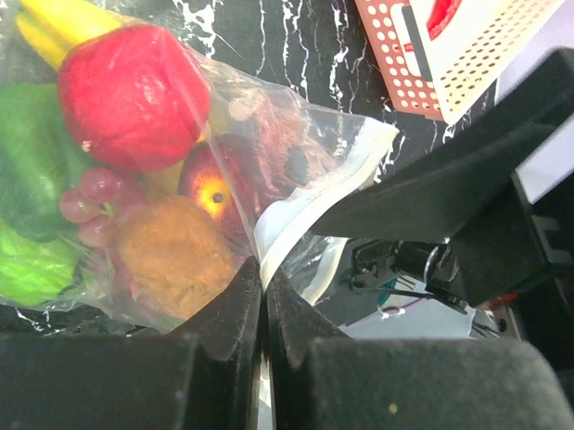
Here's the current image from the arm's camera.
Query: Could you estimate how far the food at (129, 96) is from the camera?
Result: 178 mm
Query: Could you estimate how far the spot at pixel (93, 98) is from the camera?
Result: 177 mm
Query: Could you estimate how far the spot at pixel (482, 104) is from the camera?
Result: 637 mm
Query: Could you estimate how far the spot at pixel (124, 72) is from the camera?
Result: 177 mm
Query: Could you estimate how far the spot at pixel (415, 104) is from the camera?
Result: 471 mm
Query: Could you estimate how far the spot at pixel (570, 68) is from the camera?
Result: 136 mm
